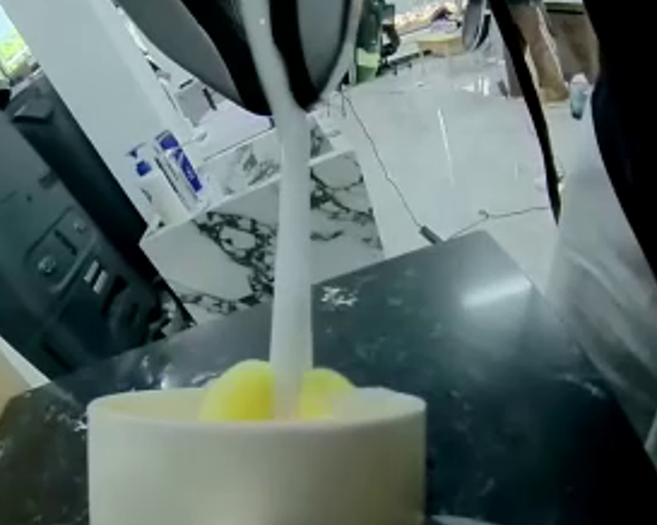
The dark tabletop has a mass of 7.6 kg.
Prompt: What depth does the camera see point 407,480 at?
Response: Measured from the camera, point 407,480 is 59 mm away.

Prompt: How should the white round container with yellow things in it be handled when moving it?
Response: Keep it upright and move it gently so that nothing inside falls or spills out.

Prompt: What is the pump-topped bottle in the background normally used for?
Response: It is normally used for dispensing a liquid such as soap or lotion.

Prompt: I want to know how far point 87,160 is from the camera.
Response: In this image, the depth of point 87,160 is roughly 1071 mm.

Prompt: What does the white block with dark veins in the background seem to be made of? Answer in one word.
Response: Marble

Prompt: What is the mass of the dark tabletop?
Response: The dark tabletop has a mass of 7.6 kg.

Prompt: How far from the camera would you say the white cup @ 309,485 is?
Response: Seen from the camera, the white cup @ 309,485 lies at a depth of 46 mm.

